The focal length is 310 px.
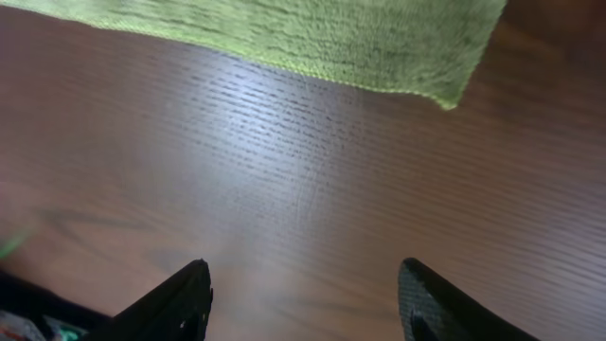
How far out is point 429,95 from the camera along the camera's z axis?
0.123m

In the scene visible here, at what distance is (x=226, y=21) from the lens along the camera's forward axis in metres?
0.125

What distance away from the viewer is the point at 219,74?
0.140 metres

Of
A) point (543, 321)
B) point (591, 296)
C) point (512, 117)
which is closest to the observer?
point (512, 117)

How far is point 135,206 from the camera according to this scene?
0.700 ft

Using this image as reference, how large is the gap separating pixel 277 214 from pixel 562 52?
0.481ft

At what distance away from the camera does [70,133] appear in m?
0.186

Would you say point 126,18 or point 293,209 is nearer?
point 126,18

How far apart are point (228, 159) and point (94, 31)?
8.6 cm

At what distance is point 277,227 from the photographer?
0.626 feet

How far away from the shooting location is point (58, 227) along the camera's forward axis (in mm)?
258

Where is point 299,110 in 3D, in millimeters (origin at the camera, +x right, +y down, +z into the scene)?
(0, -27, 141)

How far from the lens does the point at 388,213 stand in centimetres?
16.4

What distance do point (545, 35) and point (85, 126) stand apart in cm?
22.4

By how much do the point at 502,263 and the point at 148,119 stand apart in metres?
0.207

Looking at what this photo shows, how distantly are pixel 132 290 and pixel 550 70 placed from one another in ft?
1.149

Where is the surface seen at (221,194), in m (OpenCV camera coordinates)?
(-0.048, 0.015, 0.186)

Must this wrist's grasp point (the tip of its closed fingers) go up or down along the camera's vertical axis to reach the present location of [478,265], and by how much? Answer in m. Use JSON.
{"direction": "down", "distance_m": 0.019}

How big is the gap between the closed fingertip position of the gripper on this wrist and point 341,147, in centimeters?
7.2

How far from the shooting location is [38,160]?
0.211m

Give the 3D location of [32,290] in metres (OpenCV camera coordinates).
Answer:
(-0.318, 0.144, 0.362)

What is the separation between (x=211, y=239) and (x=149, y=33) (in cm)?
13.4

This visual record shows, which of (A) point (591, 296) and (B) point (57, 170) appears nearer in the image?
(A) point (591, 296)

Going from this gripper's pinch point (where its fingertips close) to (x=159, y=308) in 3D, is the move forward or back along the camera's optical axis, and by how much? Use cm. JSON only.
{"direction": "back", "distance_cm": 3.0}

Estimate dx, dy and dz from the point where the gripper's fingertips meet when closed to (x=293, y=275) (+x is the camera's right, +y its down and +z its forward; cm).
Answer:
(-0.5, 4.0, 12.2)

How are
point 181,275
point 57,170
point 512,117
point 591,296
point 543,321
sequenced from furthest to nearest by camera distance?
point 57,170
point 543,321
point 591,296
point 512,117
point 181,275
